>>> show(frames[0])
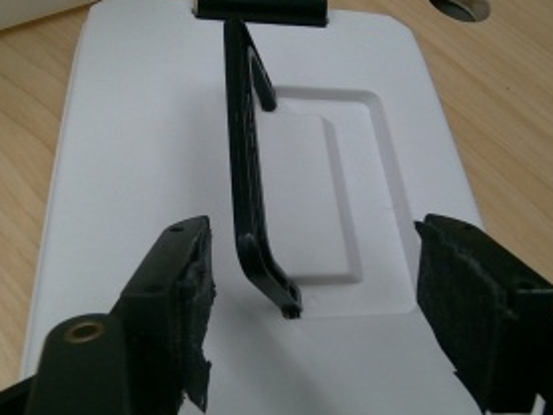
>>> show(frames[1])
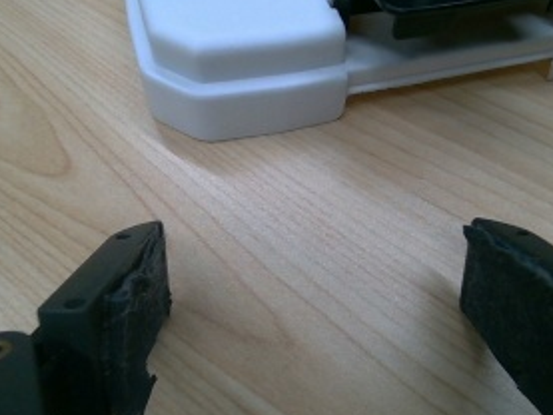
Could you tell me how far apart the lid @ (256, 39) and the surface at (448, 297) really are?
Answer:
Looks like 3.2 inches.
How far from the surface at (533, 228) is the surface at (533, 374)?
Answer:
Best guess: 2.3 inches.
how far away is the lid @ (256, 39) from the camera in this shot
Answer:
The lid @ (256, 39) sits about 4.4 inches away.
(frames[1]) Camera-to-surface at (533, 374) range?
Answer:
2.7 inches from the camera.
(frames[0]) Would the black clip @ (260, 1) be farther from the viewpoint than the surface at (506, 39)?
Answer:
no
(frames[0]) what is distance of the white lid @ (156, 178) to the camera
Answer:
I'd say 6.7 inches.
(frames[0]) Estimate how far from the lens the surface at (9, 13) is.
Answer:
I'd estimate 8.8 inches.
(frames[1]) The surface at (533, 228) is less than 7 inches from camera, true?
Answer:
yes
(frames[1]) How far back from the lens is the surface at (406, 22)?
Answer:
It's roughly 4.1 inches from the lens.
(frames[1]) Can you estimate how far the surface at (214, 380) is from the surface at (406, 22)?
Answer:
Estimated: 3.7 inches.
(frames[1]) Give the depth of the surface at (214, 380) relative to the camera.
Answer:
Its depth is about 3.8 inches.
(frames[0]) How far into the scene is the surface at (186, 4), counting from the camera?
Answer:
It's roughly 8.8 inches from the lens.
